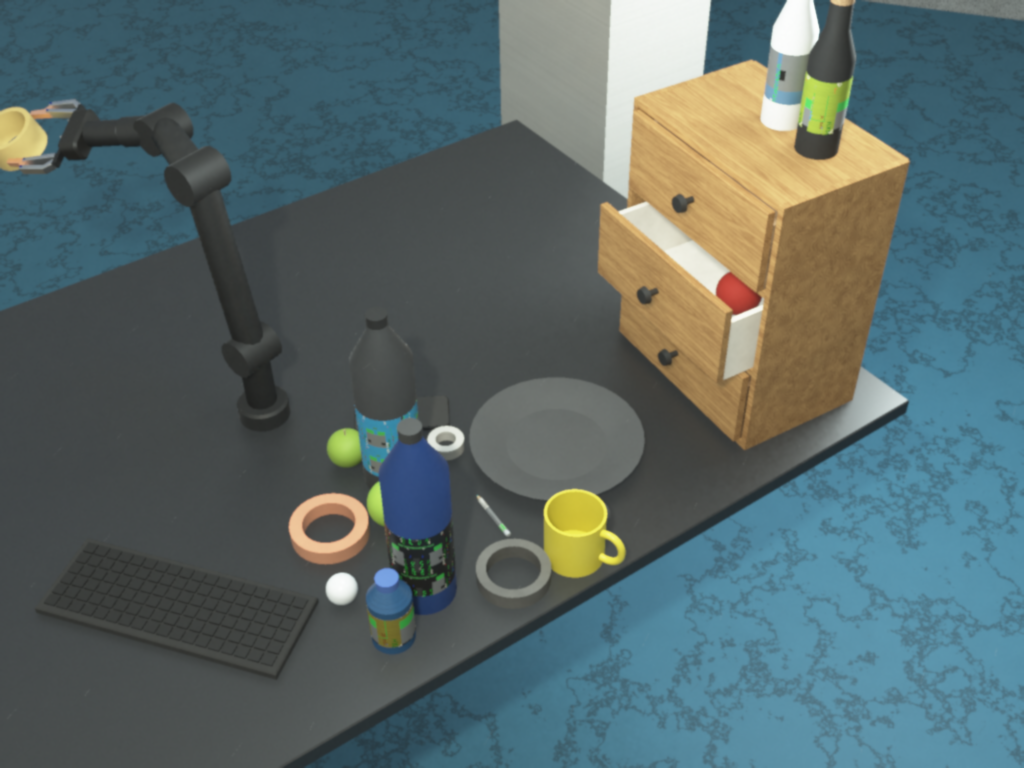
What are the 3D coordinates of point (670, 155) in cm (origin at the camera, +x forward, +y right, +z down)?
(174.6, 22.5, -32.5)

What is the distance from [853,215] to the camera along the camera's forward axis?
1.666 m

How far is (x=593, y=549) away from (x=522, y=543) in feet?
0.346

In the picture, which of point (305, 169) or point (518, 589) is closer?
point (518, 589)

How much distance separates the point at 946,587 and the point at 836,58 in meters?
1.449

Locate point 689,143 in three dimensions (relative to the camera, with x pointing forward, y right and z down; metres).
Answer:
(1.715, 0.248, -0.336)

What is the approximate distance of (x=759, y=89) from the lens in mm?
1811

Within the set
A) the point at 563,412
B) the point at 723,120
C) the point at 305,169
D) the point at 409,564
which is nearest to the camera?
the point at 409,564

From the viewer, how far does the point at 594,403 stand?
6.366 feet

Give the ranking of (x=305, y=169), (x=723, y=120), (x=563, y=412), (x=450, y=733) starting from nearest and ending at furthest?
1. (x=723, y=120)
2. (x=563, y=412)
3. (x=450, y=733)
4. (x=305, y=169)

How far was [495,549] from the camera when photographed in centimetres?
170.5

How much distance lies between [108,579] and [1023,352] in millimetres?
2432

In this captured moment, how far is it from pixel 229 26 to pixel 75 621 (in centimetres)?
344.2

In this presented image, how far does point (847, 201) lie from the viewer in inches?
64.58

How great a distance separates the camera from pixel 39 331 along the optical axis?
210.7 cm

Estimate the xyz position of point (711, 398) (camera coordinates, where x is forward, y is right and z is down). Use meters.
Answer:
(1.885, 0.306, 0.022)

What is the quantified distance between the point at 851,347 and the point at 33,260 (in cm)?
254.3

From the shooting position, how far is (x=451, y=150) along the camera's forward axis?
8.283 ft

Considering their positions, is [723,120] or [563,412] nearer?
[723,120]

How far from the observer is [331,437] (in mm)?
1840

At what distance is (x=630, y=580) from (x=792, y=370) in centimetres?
95.8

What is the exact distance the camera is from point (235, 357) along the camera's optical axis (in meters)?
1.828
